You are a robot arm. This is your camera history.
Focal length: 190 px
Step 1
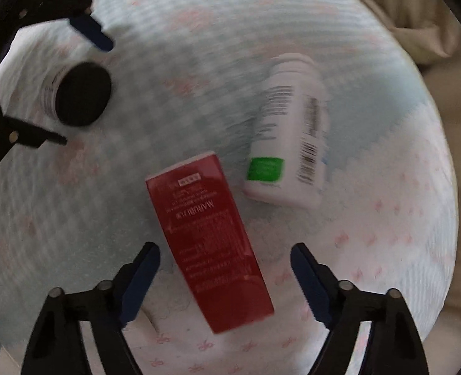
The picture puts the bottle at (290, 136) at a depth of 10 cm.
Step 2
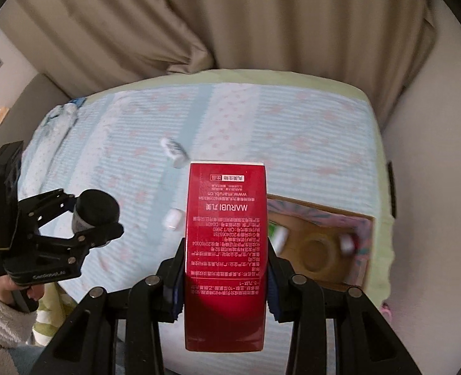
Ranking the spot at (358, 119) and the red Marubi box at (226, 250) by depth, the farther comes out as the spot at (358, 119).
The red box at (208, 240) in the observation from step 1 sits 10 cm from the camera.
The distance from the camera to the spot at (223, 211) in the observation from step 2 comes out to 9 cm.
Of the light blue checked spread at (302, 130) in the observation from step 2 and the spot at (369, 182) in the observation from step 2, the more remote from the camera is the light blue checked spread at (302, 130) in the observation from step 2.
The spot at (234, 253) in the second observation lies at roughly 9 cm from the camera.
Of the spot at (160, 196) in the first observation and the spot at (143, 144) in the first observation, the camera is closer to the spot at (160, 196) in the first observation.
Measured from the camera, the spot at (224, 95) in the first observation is 14 cm away.
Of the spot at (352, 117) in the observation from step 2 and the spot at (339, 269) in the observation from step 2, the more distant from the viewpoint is the spot at (352, 117) in the observation from step 2.
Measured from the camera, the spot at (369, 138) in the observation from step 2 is 46 cm away.
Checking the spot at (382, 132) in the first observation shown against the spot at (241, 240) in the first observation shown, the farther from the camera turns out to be the spot at (382, 132) in the first observation shown.
